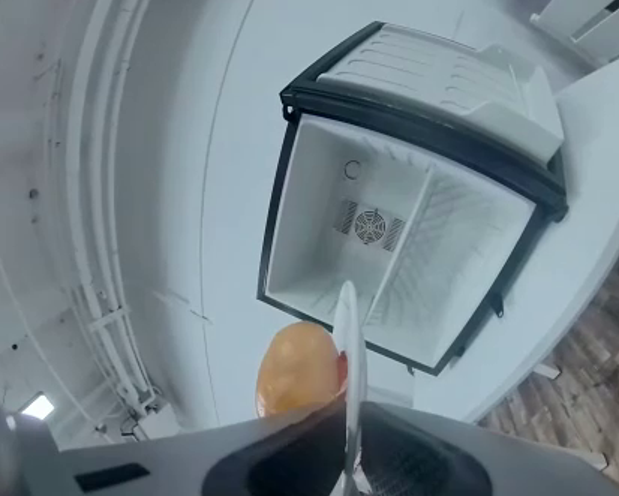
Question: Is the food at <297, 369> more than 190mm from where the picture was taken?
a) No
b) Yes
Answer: a

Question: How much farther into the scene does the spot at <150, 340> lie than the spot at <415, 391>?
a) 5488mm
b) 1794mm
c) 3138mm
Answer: b

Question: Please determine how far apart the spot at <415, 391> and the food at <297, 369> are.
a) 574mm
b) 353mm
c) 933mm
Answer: a

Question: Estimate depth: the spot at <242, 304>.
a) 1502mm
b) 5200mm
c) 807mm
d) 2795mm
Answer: a

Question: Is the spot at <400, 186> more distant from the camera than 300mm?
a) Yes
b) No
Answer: a

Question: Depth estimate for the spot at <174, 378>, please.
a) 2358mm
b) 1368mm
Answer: a

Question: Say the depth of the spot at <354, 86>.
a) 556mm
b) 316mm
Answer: b

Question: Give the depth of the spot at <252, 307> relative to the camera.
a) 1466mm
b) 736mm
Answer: a

